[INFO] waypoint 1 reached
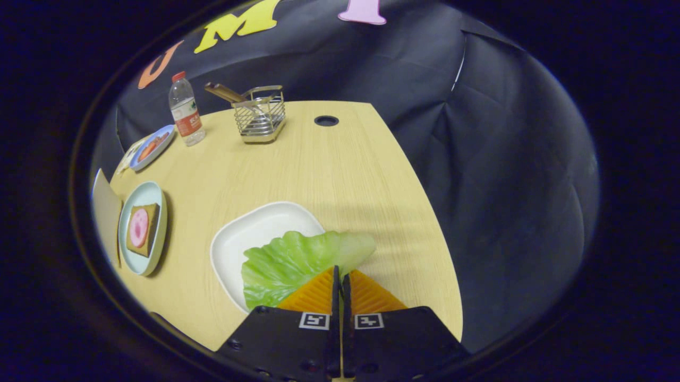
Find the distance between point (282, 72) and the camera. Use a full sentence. In this image, the depth of point (282, 72) is roughly 16.5 inches.
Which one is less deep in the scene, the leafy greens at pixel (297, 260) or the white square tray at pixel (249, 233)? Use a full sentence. Out of the leafy greens at pixel (297, 260) and the white square tray at pixel (249, 233), closest to the camera is the leafy greens.
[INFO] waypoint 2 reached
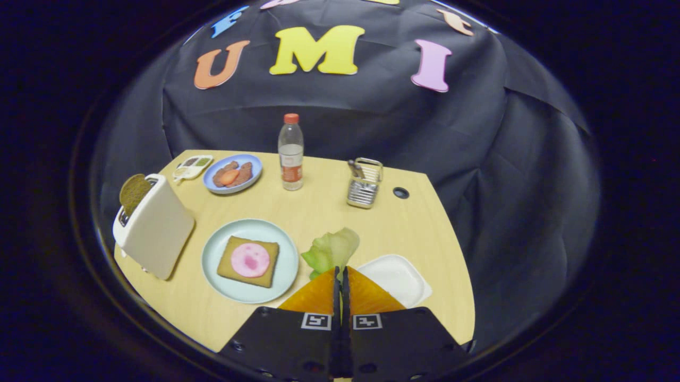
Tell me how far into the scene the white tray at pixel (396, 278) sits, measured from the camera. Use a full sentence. Along the camera's viewing axis, the white tray at pixel (396, 278) is 11.2 inches out.
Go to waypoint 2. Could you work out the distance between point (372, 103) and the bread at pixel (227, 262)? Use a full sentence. In the real scene, point (372, 103) and the bread at pixel (227, 262) are separated by 29.1 inches, point to point.
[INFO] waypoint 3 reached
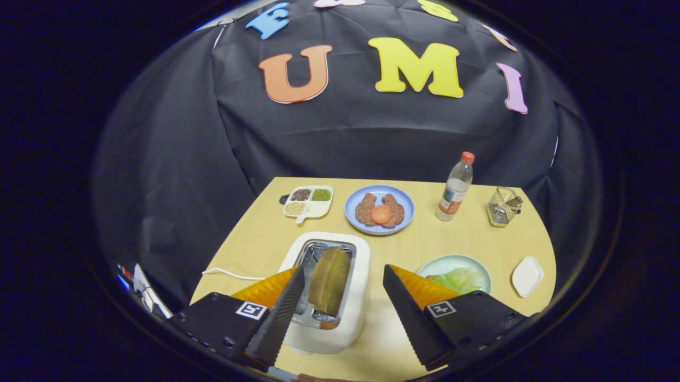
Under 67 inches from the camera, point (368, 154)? Yes.
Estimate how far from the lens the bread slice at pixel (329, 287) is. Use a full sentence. The estimated depth of the bread slice at pixel (329, 287) from the camera is 5.8 inches.
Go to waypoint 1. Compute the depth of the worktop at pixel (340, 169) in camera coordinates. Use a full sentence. Along the camera's viewing axis, the worktop at pixel (340, 169) is 10.3 inches out.
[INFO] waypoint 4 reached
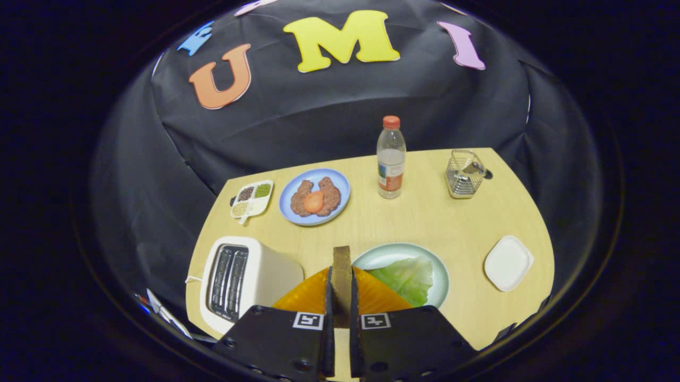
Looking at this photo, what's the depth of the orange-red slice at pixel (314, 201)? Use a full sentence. The range from the camera to the orange-red slice at pixel (314, 201) is 17.3 inches.
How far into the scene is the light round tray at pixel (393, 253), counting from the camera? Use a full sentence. The camera is separated from the light round tray at pixel (393, 253) by 12.6 inches.
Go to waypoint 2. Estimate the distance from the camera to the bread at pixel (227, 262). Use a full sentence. Measured from the camera, the bread at pixel (227, 262) is 9.1 inches away.
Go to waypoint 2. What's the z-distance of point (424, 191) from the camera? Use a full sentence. From where the picture was taken, point (424, 191) is about 21.6 inches away.
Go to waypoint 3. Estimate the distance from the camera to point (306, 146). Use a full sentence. The depth of point (306, 146) is 28.0 inches.
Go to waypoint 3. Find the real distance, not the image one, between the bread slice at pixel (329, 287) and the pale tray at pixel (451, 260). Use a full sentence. A straight line from the bread slice at pixel (329, 287) to the pale tray at pixel (451, 260) would be 12.7 inches long.
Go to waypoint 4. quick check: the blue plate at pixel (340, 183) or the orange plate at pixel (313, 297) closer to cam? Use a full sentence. Out of the blue plate at pixel (340, 183) and the orange plate at pixel (313, 297), closest to the camera is the orange plate.
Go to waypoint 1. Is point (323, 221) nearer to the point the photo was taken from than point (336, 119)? Yes.
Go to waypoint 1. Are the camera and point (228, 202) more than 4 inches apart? Yes.
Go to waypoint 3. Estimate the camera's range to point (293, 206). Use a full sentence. The distance between the lens and point (293, 206) is 21.1 inches.
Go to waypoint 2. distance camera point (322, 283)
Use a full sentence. The camera is separated from point (322, 283) by 4.3 inches.
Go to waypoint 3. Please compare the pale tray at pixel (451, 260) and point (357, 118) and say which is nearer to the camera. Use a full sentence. In the depth comparison of the pale tray at pixel (451, 260) and point (357, 118), the closer one is the pale tray at pixel (451, 260).
